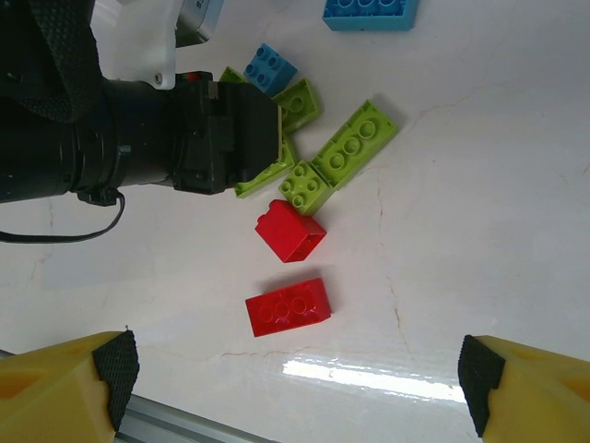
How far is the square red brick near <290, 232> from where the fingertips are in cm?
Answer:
17.9
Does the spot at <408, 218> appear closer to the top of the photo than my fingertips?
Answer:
yes
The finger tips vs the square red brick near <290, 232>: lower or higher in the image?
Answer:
lower
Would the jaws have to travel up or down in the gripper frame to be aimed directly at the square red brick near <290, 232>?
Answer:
down
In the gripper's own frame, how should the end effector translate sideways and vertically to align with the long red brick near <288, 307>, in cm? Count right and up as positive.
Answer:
(-0.7, -11.5)
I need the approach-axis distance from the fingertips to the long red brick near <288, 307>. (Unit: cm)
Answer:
15.3
